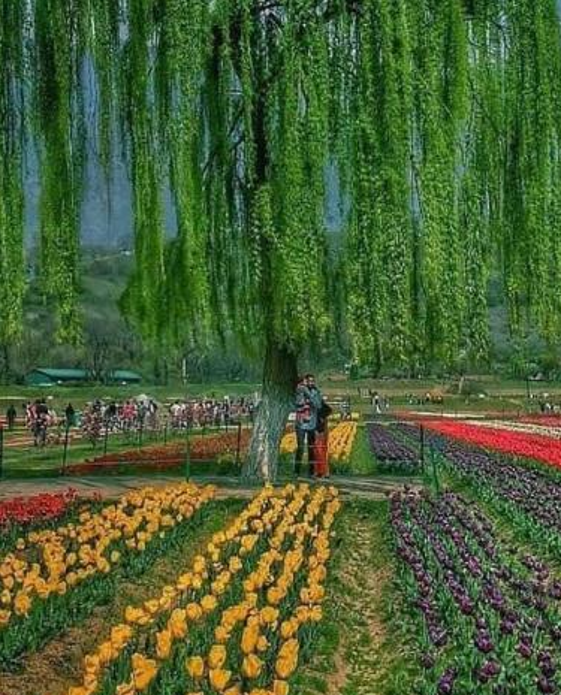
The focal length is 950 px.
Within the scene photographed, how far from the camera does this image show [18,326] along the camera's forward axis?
1262 centimetres

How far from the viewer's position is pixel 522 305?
13273mm

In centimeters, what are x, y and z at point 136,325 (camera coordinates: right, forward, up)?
(-209, 1399, 32)

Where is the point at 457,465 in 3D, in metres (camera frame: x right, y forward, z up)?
(3.53, 18.96, -2.36)

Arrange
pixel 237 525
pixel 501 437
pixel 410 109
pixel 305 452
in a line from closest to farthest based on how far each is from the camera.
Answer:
pixel 237 525
pixel 410 109
pixel 305 452
pixel 501 437

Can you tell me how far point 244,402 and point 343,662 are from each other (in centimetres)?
3573

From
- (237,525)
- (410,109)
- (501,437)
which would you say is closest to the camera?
(237,525)

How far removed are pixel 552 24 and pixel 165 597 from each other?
10695 millimetres

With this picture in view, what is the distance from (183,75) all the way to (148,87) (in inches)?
28.5

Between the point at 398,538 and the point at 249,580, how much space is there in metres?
3.97

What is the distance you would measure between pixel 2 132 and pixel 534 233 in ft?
23.9

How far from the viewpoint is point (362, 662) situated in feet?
23.3

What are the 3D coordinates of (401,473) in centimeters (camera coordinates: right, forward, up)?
(236, 1850, -245)

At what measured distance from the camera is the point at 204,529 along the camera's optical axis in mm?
11471

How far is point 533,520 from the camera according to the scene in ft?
37.4

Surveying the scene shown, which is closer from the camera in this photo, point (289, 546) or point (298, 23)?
point (289, 546)

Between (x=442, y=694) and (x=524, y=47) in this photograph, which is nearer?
(x=442, y=694)

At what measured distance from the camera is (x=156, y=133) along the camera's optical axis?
41.1 feet

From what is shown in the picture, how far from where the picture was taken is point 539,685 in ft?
16.9

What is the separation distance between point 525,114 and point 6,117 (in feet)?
23.2

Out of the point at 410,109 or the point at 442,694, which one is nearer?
the point at 442,694

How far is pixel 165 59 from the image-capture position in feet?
41.2

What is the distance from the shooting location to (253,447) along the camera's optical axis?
50.2 feet
